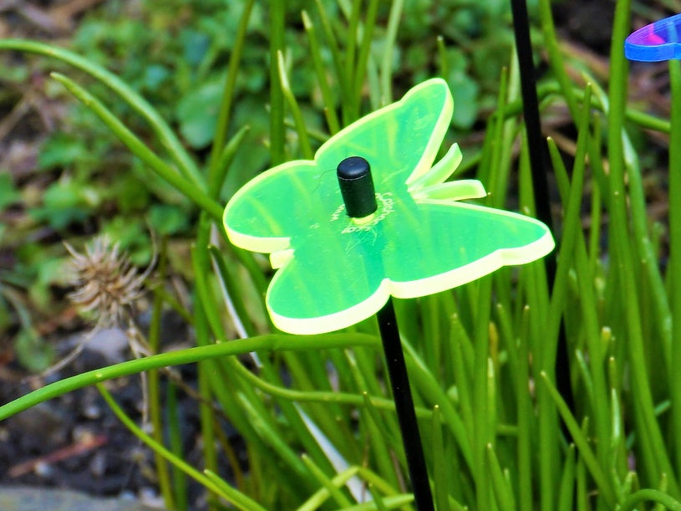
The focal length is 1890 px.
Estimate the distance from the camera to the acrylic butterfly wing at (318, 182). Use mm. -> 423 mm.
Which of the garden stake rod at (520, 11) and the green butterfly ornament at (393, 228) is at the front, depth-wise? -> The green butterfly ornament.
